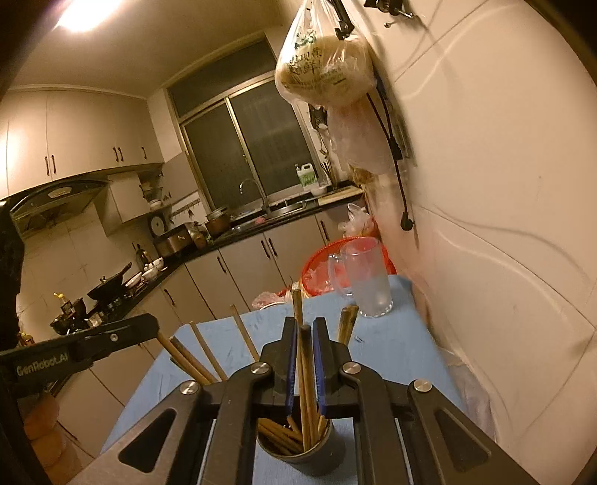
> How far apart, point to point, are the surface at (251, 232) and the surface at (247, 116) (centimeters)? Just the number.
118
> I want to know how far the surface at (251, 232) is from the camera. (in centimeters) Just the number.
152
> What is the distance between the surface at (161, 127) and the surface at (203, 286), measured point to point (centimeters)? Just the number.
168
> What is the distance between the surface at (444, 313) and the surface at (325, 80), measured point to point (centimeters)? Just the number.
63
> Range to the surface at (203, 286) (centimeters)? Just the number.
173
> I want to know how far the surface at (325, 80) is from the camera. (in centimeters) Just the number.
37
